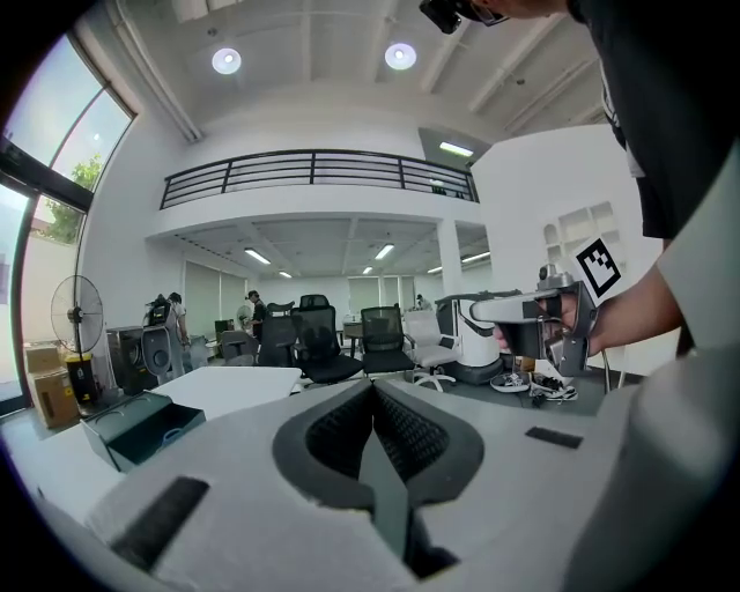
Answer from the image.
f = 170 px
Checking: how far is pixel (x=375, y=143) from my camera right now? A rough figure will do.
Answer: 2.9 metres
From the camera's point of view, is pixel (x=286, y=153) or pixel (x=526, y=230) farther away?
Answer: pixel (x=286, y=153)
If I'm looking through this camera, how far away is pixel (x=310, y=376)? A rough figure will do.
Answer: 1.4 metres
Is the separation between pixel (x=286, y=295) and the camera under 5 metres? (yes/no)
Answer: no
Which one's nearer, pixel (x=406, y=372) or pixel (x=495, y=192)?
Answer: pixel (x=406, y=372)
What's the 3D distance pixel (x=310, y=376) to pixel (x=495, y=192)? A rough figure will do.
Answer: 4.0 metres
